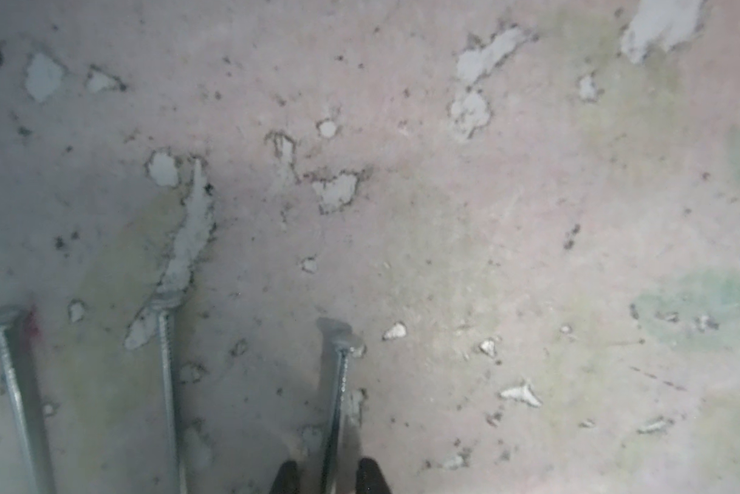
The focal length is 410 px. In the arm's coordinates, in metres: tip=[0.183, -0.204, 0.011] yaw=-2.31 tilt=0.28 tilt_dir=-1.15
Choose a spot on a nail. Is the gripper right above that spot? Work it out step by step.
Nail: pixel (337, 387)
Where the gripper would land: (326, 464)
Gap right in the picture: about 0.003 m
Gap up in the picture: about 0.018 m
Picture right, in the arm's axes = (cos(yaw), sin(yaw)) = (cos(-2.31), sin(-2.31)) = (-0.674, -0.739)
Picture up, in the arm's axes = (-sin(yaw), cos(yaw)) = (0.739, -0.674)
Move = gap right * picture right + gap up * picture up = 0.003 * (-0.674, -0.739) + 0.018 * (0.739, -0.674) = (0.011, -0.014) m
New position = tip + move = (0.183, -0.204) + (0.011, -0.014) = (0.194, -0.218) m
Distance to move = sqrt(0.011^2 + (-0.014)^2) = 0.018 m
Lined up (within 0.02 m)? 0.018 < 0.02, so yes
